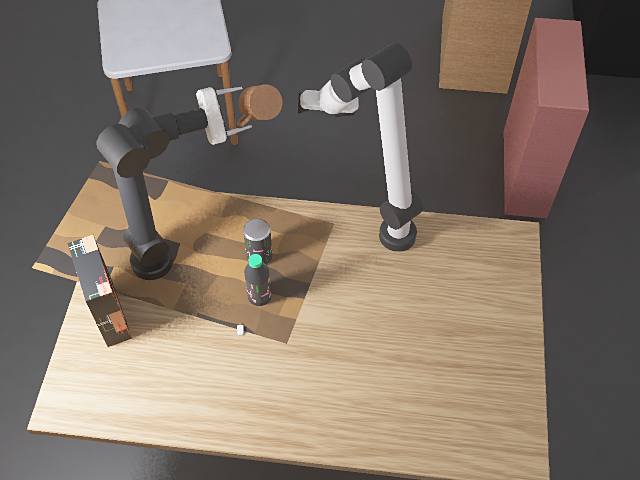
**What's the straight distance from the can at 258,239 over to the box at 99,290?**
The straight-line distance between the can at 258,239 and the box at 99,290 is 0.40 metres.

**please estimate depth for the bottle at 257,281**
The distance between the lens and the bottle at 257,281 is 1.88 metres.

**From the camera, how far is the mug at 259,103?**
From the lens, the mug at 259,103 is about 1.83 metres away.

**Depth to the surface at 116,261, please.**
In this image, the depth of the surface at 116,261 is roughly 2.05 metres.

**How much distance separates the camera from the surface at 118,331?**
The image puts the surface at 118,331 at a depth of 1.87 metres.

